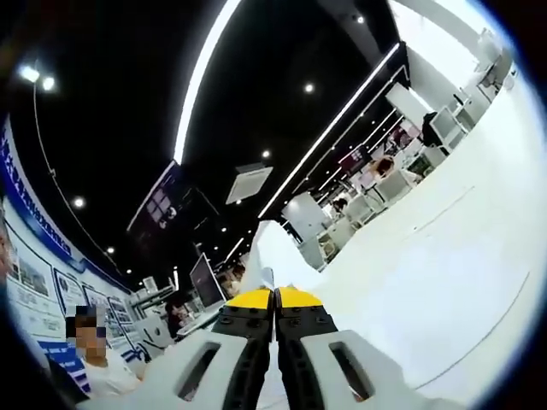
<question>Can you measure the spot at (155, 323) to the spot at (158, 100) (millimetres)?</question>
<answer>4479 millimetres.</answer>
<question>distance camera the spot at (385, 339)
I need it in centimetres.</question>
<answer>15.2 centimetres.</answer>
